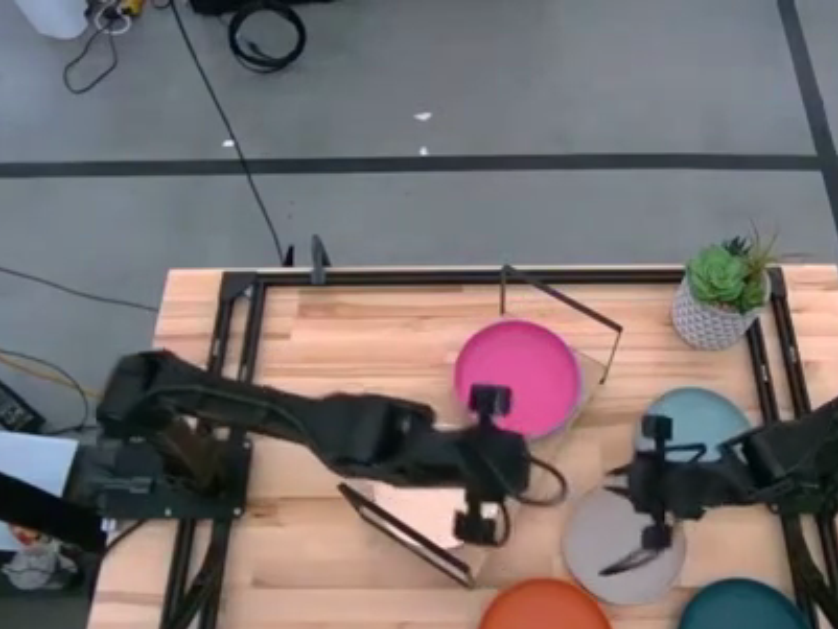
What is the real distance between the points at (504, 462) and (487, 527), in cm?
8.9
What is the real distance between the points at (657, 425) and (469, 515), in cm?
30.5
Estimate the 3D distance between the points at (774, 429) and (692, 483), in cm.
11.9
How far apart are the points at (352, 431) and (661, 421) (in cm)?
45.4
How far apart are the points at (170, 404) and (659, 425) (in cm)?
59.6
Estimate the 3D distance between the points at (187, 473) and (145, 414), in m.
0.27
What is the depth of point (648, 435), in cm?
90.1
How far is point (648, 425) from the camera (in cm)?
90.3
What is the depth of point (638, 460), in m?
0.91
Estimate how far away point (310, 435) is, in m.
0.63
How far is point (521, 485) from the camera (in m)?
0.69
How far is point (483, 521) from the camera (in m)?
0.74
